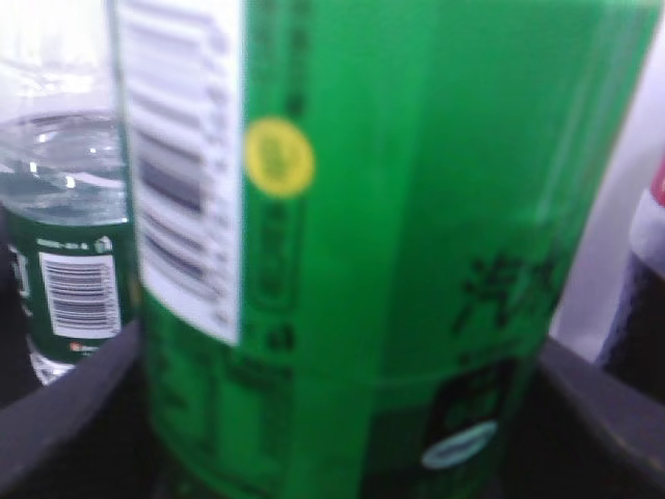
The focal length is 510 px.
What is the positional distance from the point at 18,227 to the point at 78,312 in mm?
32

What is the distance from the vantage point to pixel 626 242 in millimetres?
201

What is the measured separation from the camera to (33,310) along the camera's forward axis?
17.0cm

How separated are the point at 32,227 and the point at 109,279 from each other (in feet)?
0.09

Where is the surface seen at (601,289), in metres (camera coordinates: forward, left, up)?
(0.211, -0.109, -0.024)

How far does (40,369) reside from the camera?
182 mm

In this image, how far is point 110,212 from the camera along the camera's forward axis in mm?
152

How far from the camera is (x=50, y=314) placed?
0.17 m

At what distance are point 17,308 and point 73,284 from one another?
0.270 ft

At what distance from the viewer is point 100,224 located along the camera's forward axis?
0.499 feet

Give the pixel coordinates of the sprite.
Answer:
(395, 208)

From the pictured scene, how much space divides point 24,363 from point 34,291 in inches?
2.01

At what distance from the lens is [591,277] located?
21.1cm

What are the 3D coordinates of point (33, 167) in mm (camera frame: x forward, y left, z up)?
(152, 89, 19)

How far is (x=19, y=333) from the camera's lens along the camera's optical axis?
8.32 inches
